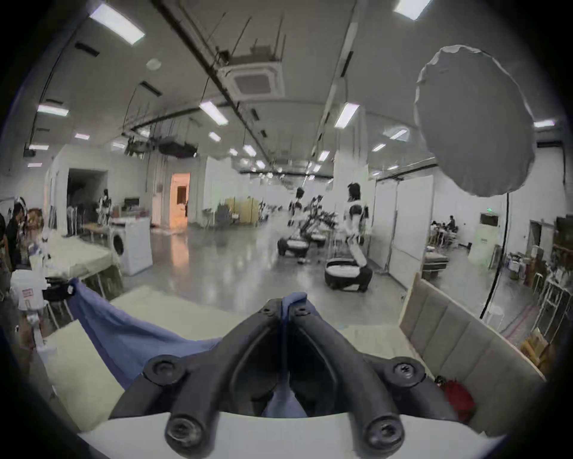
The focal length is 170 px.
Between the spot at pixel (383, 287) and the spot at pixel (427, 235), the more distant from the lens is the spot at pixel (383, 287).
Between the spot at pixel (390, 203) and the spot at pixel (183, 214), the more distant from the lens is the spot at pixel (183, 214).
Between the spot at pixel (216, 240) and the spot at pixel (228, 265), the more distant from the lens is the spot at pixel (216, 240).
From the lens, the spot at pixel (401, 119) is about 4.82 m away.
